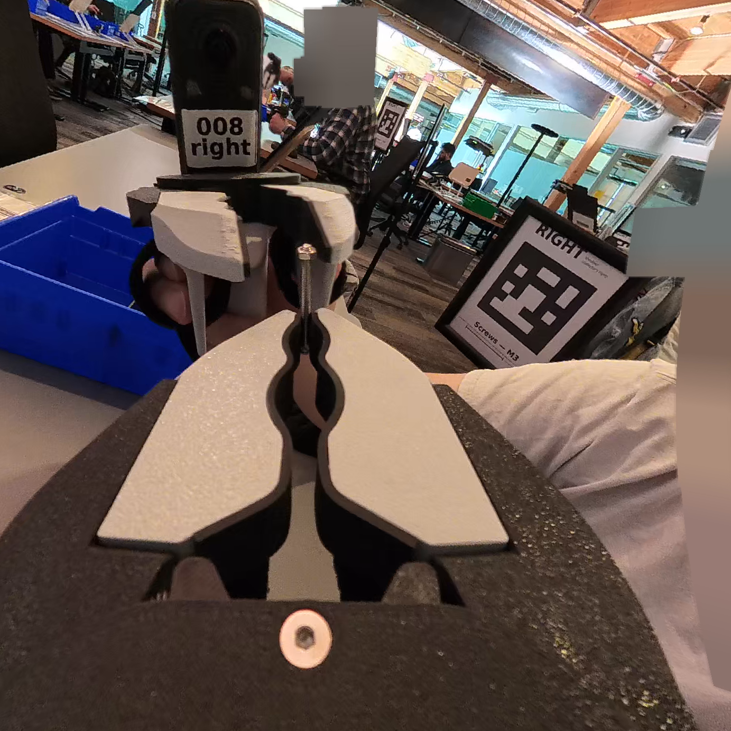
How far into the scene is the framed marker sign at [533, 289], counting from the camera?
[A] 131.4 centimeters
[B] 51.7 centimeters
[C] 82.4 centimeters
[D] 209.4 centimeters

C

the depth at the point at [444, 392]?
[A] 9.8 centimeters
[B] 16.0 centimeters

A

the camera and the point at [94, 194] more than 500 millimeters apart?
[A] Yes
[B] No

A

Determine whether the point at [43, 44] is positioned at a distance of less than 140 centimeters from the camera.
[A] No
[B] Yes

A

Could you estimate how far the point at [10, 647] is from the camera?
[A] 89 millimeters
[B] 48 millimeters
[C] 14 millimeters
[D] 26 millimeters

B

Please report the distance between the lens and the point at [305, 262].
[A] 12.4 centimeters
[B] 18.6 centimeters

A

